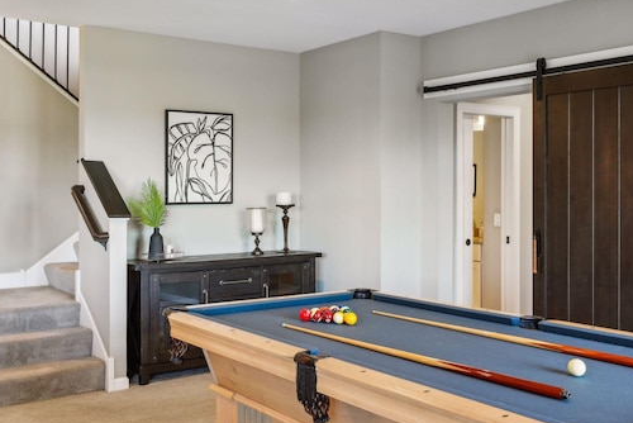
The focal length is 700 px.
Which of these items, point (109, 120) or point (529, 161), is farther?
point (529, 161)

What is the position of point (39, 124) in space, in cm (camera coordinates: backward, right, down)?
(-587, -236, -74)

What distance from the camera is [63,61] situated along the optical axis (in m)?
6.16

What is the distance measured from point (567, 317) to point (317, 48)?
287 cm

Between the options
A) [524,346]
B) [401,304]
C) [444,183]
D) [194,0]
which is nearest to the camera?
[524,346]

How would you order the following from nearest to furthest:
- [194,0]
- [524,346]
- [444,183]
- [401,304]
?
[524,346]
[401,304]
[194,0]
[444,183]

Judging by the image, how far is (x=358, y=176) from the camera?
5356 mm

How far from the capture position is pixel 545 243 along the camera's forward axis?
451 centimetres

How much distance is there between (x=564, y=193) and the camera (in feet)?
14.4

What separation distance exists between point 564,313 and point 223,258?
2.35 m

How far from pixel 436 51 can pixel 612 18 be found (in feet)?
4.56

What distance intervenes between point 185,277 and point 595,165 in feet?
9.07

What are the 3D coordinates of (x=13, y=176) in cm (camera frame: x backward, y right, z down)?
(-575, -254, -29)

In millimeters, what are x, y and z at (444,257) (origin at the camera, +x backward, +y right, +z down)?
(-5398, 984, 353)

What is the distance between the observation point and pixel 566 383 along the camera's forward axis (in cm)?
199

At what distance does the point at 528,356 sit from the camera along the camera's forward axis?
2.31m

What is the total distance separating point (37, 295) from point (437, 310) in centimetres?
345

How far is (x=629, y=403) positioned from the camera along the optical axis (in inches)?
70.9

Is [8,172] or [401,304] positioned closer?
[401,304]

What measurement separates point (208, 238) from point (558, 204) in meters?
2.64

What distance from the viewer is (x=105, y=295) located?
4.65m

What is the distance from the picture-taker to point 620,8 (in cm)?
410

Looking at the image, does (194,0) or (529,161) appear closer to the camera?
(194,0)
